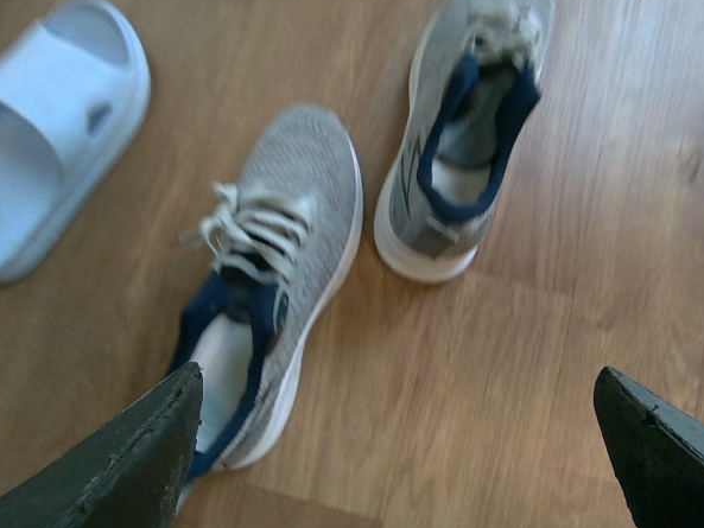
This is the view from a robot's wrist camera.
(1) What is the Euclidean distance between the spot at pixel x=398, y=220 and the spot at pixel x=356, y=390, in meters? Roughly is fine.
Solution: 0.14 m
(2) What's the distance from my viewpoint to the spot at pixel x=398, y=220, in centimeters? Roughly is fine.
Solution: 30 cm
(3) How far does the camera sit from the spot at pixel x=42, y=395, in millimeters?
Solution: 358 mm
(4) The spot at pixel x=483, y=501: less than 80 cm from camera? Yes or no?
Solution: yes
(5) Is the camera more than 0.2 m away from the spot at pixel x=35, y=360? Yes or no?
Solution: yes
